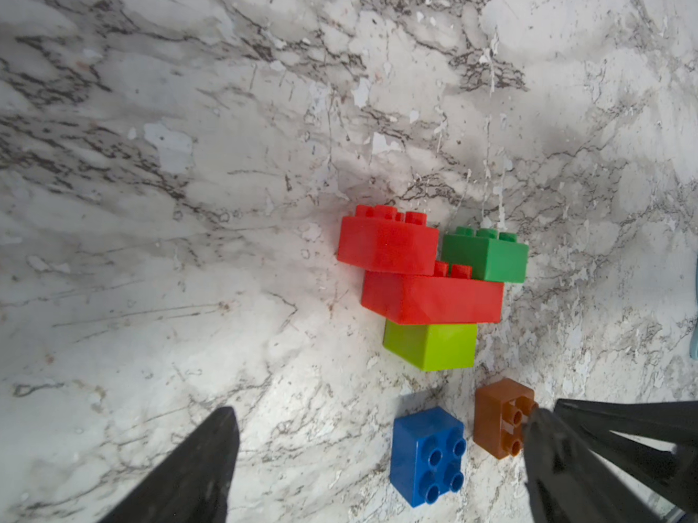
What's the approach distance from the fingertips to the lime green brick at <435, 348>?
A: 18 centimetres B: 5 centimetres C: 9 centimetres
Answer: B
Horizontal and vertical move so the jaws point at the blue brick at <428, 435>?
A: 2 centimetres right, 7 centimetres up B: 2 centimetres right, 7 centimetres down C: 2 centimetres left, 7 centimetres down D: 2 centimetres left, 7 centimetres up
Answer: B
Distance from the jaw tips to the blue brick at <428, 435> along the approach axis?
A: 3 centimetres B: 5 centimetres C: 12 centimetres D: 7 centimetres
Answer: B
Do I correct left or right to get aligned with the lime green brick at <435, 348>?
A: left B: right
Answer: B
